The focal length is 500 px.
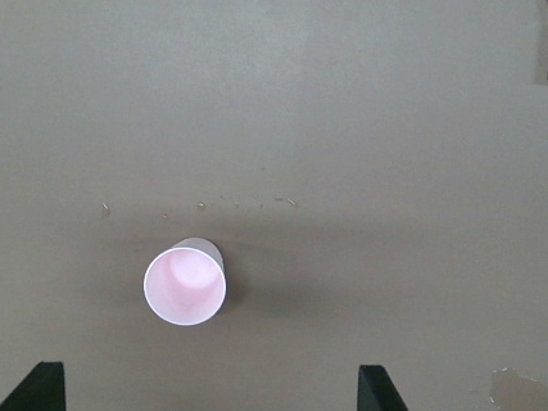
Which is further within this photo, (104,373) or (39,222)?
(104,373)

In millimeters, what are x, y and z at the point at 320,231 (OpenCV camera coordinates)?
(49, 28, 541)

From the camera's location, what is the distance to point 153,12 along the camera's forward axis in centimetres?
49.3

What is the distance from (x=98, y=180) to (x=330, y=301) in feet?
0.93

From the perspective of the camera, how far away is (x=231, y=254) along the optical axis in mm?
543

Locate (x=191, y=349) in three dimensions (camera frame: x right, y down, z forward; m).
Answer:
(-0.093, 0.163, 0.562)

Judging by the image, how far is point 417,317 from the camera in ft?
1.84

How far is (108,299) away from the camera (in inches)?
21.61

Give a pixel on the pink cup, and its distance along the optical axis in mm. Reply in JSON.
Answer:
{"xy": [185, 283], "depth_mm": 540}

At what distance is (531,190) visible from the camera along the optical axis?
1.770 feet

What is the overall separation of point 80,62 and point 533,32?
0.46 meters

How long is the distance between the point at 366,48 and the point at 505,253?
0.27 meters

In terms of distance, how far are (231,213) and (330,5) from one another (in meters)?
0.24

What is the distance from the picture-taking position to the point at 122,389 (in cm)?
56.9

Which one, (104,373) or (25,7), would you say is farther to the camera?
(104,373)

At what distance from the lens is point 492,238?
0.55 m

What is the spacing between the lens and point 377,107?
1.700ft

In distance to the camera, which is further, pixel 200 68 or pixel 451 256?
pixel 451 256
